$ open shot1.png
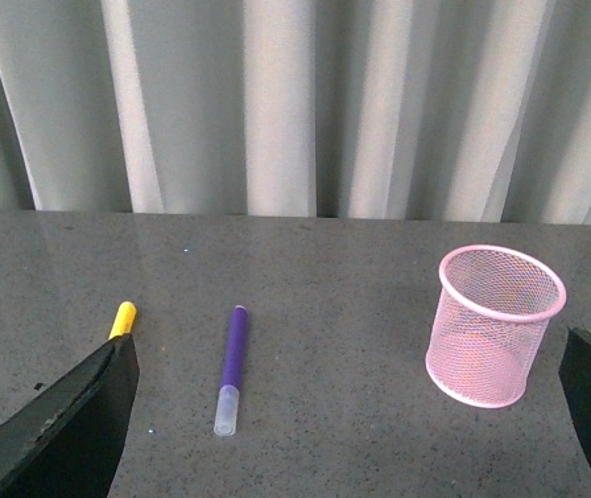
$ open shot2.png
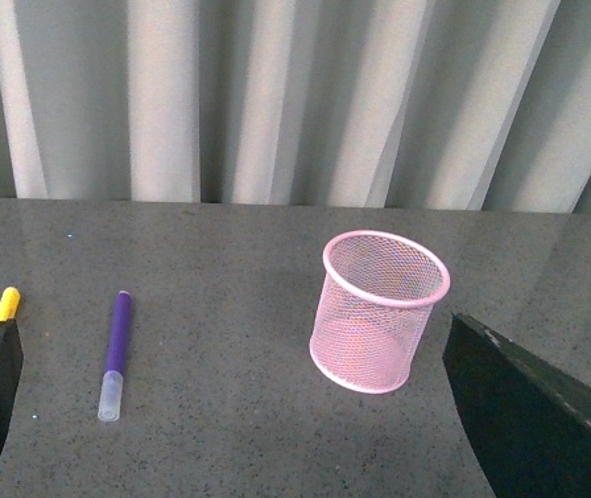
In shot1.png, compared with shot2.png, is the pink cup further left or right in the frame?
right
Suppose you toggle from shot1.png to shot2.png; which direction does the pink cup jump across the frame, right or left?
left
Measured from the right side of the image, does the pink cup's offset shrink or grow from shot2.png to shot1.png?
shrink
